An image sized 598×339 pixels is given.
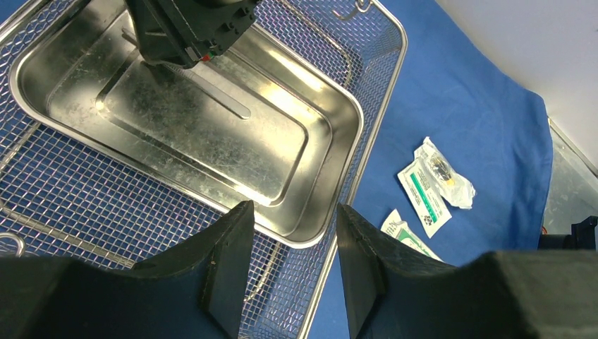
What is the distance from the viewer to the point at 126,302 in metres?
0.046

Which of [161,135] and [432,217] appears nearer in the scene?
[161,135]

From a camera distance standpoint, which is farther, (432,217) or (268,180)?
(432,217)

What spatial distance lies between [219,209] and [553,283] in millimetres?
229

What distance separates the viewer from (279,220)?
0.288 meters

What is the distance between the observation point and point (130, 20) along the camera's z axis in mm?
255

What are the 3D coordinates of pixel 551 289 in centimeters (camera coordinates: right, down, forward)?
(2.7, 1.2, 3.2)

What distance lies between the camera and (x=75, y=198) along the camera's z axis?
21.9 centimetres

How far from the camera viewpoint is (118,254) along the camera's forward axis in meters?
0.225

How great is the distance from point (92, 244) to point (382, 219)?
28.0cm

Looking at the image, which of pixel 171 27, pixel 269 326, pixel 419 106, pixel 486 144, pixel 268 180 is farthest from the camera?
pixel 486 144

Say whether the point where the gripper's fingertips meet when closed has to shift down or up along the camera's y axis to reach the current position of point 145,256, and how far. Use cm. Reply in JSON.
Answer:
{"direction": "down", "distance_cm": 4.8}

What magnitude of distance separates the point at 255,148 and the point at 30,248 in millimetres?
179

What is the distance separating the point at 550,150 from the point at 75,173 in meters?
0.649

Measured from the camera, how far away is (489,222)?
445mm

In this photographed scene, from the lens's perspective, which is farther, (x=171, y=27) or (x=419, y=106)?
(x=419, y=106)

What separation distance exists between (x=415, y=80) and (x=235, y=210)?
0.382 metres

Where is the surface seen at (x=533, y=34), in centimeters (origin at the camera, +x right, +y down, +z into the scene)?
(38.1, -22.1, 48.8)

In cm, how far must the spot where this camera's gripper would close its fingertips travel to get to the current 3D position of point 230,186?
13.5

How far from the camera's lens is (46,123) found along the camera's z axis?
0.181m

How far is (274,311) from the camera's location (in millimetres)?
252

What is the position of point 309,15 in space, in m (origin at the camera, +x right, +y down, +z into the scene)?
(0.012, -0.182, 0.354)

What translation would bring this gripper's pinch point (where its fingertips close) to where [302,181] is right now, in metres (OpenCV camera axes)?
(0.007, -0.008, 0.157)

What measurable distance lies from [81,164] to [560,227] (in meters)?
0.713

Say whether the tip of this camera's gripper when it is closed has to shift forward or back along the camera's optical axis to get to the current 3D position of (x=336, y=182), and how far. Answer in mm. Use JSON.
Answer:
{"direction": "forward", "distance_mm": 128}

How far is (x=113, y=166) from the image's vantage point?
234 millimetres

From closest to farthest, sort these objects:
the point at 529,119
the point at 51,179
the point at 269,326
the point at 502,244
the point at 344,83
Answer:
the point at 51,179 → the point at 269,326 → the point at 344,83 → the point at 502,244 → the point at 529,119
